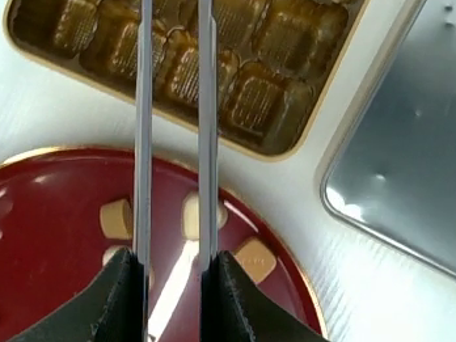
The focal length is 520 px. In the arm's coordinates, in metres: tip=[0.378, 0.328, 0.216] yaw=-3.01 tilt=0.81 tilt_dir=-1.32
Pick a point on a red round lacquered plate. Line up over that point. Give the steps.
Red round lacquered plate: pixel (20, 237)
Spot straight below the gripper: (215, 204)
Offset right in the picture ≈ -0.136 m
Offset up in the picture ≈ -0.025 m
Picture right, in the arm's axes = (cos(yaw), sin(yaw)) = (cos(-3.01), sin(-3.01)) = (-0.991, -0.131)
Picture up, in the arm's axes = (-sin(yaw), cos(yaw)) = (0.131, -0.991)
Move = offset right * picture right + offset up * picture up = -0.136 * (-0.991, -0.131) + (-0.025) * (0.131, -0.991) = (0.132, 0.043) m
Target = tip + move = (0.378, 0.328) + (0.132, 0.043) = (0.510, 0.371) m
Length of the move = sqrt(0.132^2 + 0.043^2) = 0.139 m
Lined up already (within 0.02 m)? 0.139 >= 0.02, so no
